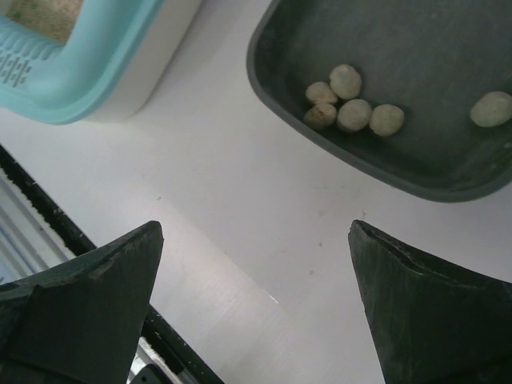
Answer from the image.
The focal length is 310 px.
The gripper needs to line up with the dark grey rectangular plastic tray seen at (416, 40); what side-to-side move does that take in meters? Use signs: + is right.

0.164

